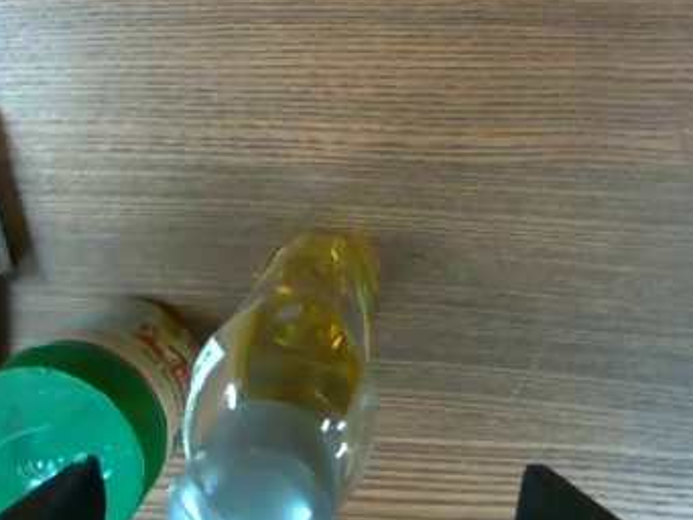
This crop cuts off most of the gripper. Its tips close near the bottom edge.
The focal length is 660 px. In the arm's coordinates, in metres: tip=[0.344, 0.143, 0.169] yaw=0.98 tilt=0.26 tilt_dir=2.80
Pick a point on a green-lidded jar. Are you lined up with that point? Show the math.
Green-lidded jar: at (82, 397)
Going straight down, the gripper lands at: (340, 262)
Error right in the image ≈ -0.077 m
Error up in the image ≈ -0.027 m
Image right, in the arm's axes = (cos(yaw), sin(yaw)) = (cos(0.98), sin(0.98)) = (0.557, 0.830)
Image up, in the arm's axes = (-sin(yaw), cos(yaw)) = (-0.830, 0.557)
Move = error right · image right + error up · image up = -0.077 · (0.557, 0.830) + (-0.027) · (-0.830, 0.557) = (-0.020, -0.079) m
Target = tip + move = (0.344, 0.143) + (-0.020, -0.079) = (0.324, 0.064) m
Length of the move = √((-0.020)² + (-0.079)²) = 0.081 m
Lined up (within 0.02 m)? 0.081 ≥ 0.02, so no
